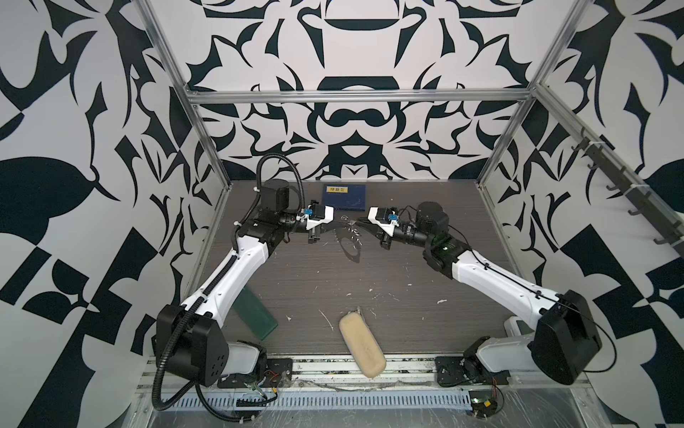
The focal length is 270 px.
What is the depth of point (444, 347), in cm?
80.6
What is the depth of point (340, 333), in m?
0.805
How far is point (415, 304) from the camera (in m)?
0.881
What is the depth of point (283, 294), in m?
0.900
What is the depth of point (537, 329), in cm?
43.4
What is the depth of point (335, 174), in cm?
125.7
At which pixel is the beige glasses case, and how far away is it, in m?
(366, 349), 0.753 m
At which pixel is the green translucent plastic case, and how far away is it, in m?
(262, 324), 0.834 m
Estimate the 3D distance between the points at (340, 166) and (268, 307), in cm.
65.6
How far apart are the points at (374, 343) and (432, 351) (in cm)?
17.7
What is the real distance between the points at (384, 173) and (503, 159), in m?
0.501
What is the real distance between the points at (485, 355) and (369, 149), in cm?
81.7
